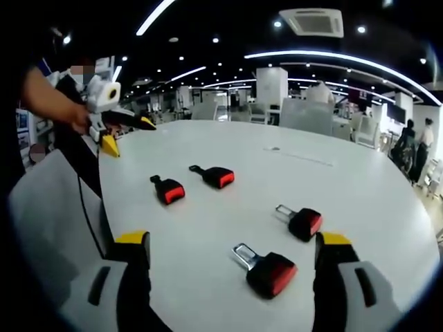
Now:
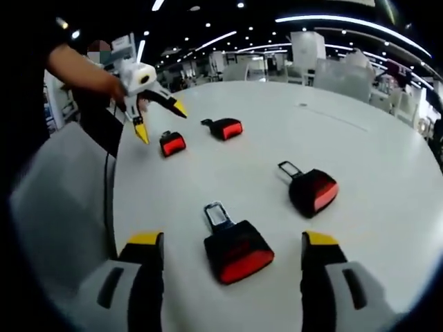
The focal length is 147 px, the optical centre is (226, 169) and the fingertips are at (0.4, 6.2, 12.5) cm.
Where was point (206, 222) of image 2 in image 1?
[237, 260]
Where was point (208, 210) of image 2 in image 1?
[237, 250]
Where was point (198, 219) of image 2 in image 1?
[227, 259]
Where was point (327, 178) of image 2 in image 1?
[314, 213]
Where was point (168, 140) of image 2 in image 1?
[167, 188]
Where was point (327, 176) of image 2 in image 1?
[314, 211]
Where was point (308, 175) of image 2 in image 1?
[300, 212]
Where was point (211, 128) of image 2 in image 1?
[203, 176]
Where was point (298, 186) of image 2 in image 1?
[295, 221]
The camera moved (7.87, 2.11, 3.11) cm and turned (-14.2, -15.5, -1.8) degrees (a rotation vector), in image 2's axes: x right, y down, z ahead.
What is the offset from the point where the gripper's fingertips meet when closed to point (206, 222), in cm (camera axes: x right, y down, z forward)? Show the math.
Same point in image 1: (237, 260)
Lens distortion: noticeable, but triangulation still works here
With the camera's turn undone = (237, 260) rotated by (14.2, 15.5, 1.8) degrees = (273, 220)
Disparity in x = 273 − 206 = 67 px
Pixels from centre = 273 − 226 = 47 px
Depth = (focal length × move right − pixels from centre × move ahead) ÷ disparity = (147 × 7.87 − 47 × 3.11) ÷ 67 = (1156.89 − 146.17) ÷ 67 = 1010.72 ÷ 67 = 15.1 cm
Right of the camera ≈ -2.1 cm
Down from the camera ≈ 5.7 cm
Offset = (right, down, depth) − fingertips = (-2.1, 5.7, 15.1) − (0.4, 6.2, 12.5) = (-2.5, -0.5, 2.6) cm
Is that point where the fingertips would close? no
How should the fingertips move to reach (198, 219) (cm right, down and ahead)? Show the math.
Same point in image 1: (227, 259)
Lens distortion: noticeable, but triangulation still works here
With the camera's turn undone = (227, 259) rotated by (14.2, 15.5, 1.8) degrees = (264, 217)
Disparity in x = 264 − 198 = 66 px
Pixels from centre = 264 − 226 = 38 px
Depth = (focal length × move right − pixels from centre × move ahead) ÷ disparity = (147 × 7.87 − 38 × 3.11) ÷ 66 = (1156.89 − 118.18) ÷ 66 = 1038.71 ÷ 66 = 15.7 cm
Right of the camera ≈ -3.2 cm
Down from the camera ≈ 5.7 cm
Offset = (right, down, depth) − fingertips = (-3.2, 5.7, 15.7) − (0.4, 6.2, 12.5) = (-3.6, -0.5, 3.2) cm
Is that point where the fingertips would close? no
